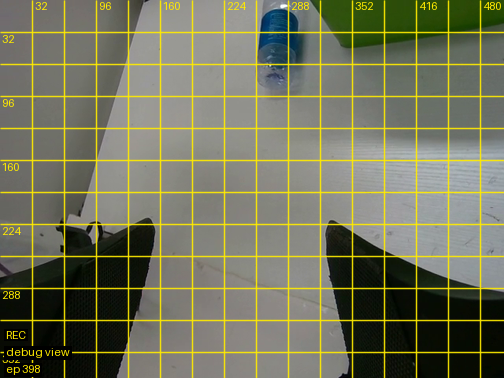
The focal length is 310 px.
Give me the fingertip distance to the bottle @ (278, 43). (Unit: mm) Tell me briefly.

About 418 millimetres from the bottle @ (278, 43).

